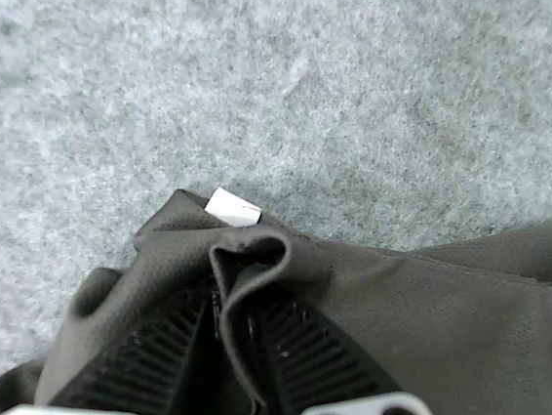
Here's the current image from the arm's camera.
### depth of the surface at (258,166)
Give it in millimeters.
Its depth is about 134 millimeters.

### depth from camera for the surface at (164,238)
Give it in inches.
The surface at (164,238) sits about 4.5 inches away.

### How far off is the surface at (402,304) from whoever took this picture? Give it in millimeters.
It's 134 millimeters away.

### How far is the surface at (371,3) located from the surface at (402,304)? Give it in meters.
0.090 meters

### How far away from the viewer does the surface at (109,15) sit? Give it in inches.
About 4.9 inches.

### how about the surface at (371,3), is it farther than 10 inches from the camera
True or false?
False.

